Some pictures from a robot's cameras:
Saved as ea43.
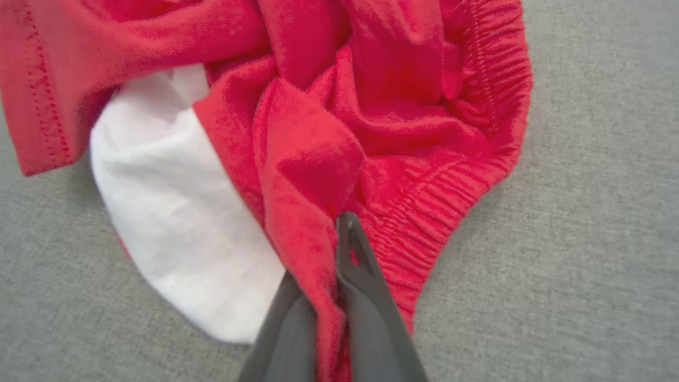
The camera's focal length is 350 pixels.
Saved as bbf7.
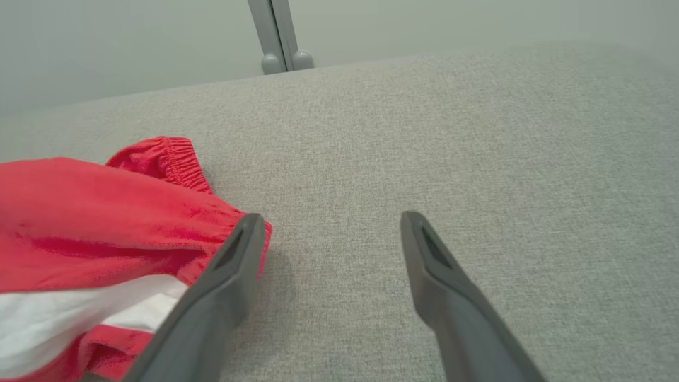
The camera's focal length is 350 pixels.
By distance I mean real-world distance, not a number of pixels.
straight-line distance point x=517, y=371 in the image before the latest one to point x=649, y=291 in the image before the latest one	1.9 inches
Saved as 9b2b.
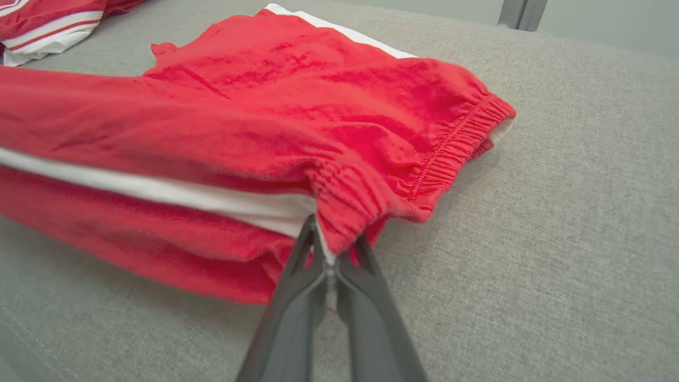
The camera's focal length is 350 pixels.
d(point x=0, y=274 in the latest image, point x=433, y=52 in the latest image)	14.8 inches
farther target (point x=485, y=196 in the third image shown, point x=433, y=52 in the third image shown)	Point x=433, y=52 in the third image shown
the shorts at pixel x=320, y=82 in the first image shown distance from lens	4.2 inches
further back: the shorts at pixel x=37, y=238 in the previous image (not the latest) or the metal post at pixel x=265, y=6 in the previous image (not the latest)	The metal post
